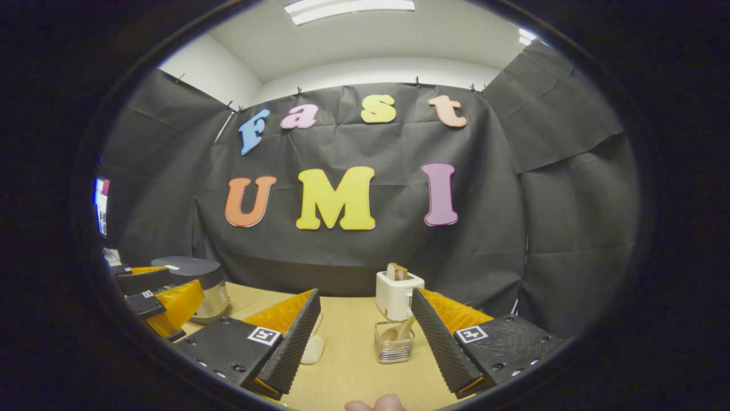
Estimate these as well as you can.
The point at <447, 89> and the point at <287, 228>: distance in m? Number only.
1.325

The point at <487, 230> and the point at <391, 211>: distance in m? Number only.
0.438

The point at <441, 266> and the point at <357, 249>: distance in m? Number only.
0.365

